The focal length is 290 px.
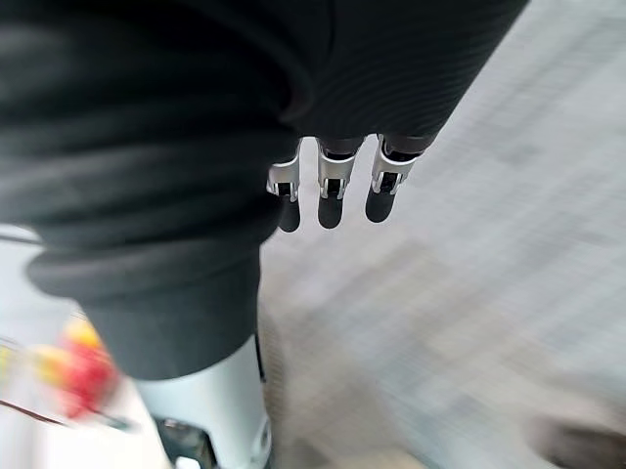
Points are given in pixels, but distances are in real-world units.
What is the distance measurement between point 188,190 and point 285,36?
0.103 feet

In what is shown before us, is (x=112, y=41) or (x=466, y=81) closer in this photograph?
(x=112, y=41)

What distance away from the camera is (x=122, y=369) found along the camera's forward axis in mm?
67

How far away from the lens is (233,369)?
2.85 inches

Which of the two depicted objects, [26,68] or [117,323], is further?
[117,323]

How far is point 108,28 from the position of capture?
41 mm

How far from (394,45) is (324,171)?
0.343 feet

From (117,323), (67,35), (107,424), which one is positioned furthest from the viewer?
(107,424)

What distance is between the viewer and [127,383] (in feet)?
1.704

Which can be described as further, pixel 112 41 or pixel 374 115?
pixel 374 115

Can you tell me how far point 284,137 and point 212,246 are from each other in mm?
28

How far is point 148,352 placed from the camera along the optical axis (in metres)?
0.064

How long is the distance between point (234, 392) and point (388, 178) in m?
0.115

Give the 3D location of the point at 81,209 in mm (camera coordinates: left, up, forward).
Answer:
(38, 6, 50)

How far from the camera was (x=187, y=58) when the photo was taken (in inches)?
1.79

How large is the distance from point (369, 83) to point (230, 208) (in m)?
0.041

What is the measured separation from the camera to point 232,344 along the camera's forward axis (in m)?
0.071

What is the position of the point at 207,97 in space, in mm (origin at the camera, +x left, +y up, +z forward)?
(16, 25, 49)

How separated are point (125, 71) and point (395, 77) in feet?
0.171

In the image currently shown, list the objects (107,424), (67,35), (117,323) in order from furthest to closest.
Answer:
(107,424) > (117,323) > (67,35)

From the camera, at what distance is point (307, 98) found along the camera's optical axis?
0.064 m

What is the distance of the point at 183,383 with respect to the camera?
2.64 inches

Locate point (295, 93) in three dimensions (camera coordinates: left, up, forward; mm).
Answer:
(2, 32, 61)
